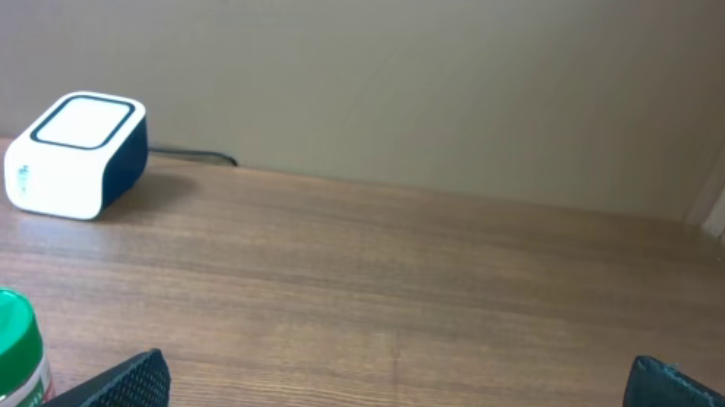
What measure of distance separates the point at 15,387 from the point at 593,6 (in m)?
0.629

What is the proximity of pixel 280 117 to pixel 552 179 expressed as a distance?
1.241 ft

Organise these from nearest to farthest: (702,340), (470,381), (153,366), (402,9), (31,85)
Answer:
(153,366) < (470,381) < (702,340) < (402,9) < (31,85)

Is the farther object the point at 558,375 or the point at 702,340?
the point at 702,340

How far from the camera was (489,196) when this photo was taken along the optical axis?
660 mm

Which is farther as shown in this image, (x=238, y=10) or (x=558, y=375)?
(x=238, y=10)

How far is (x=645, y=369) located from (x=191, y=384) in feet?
0.969

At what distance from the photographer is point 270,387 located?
0.321m

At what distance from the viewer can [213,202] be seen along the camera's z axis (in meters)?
0.540

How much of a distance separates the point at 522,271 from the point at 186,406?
0.343 meters

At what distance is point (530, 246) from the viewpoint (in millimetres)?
547

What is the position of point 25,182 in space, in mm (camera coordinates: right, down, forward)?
(-311, -20, 462)

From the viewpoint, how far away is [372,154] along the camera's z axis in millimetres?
632

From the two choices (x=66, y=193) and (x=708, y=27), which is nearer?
(x=66, y=193)

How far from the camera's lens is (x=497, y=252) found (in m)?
0.522

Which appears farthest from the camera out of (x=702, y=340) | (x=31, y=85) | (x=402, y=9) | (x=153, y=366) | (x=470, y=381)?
(x=31, y=85)

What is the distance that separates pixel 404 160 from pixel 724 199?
47.2cm

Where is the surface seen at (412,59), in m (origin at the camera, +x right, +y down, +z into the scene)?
(0.062, -0.176, 0.578)

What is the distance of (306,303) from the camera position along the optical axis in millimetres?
403

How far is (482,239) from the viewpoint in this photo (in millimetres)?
546

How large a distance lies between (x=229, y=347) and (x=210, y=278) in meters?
0.087

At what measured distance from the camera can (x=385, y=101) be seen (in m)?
0.601

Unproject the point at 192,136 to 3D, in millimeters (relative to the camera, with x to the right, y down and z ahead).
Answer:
(-215, -85, 623)
